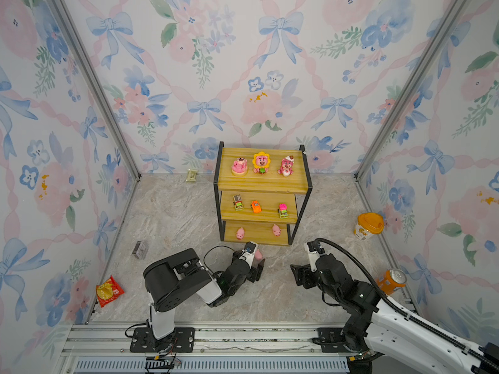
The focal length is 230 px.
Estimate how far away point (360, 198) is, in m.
1.146
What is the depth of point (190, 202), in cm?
111.8
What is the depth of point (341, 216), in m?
1.070
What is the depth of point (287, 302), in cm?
83.6
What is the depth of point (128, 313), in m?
0.813
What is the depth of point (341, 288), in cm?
60.1
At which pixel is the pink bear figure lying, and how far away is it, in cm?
(286, 166), 71.6 cm
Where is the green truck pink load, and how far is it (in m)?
(283, 210), 0.837 m
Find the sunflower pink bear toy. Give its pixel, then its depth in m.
(261, 160), 0.722 m
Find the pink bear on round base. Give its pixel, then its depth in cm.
(240, 167), 72.8 cm
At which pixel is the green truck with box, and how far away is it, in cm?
(237, 199), 85.5 cm
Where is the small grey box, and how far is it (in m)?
(140, 250), 0.906 m
